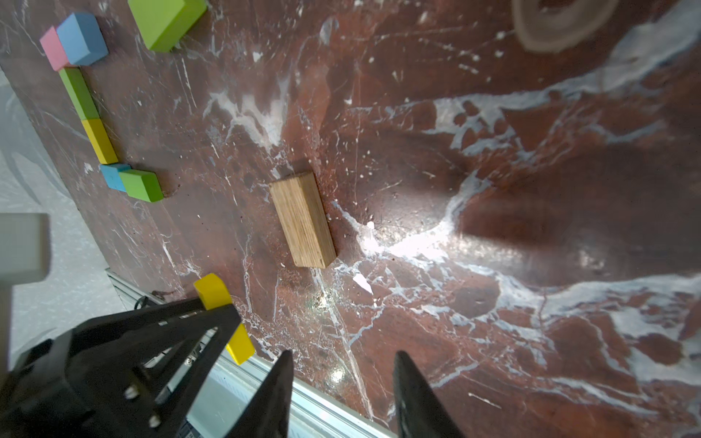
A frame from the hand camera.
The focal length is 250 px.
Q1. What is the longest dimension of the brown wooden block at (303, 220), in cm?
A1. approx. 6.1 centimetres

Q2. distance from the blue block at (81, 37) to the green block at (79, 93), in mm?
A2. approx. 94 millimetres

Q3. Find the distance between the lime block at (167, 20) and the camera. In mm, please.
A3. approx. 157 millimetres

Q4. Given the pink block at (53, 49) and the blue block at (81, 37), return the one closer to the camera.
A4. the blue block

